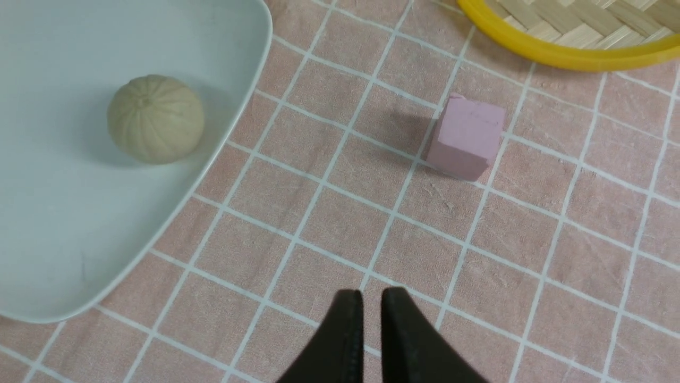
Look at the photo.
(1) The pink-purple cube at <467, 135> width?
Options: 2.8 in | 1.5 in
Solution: 1.5 in
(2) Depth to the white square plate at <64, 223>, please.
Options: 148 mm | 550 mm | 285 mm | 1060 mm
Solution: 285 mm
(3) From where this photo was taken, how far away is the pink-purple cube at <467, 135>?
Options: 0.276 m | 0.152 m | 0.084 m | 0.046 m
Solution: 0.276 m
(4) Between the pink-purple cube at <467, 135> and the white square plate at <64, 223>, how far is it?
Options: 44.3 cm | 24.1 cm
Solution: 24.1 cm
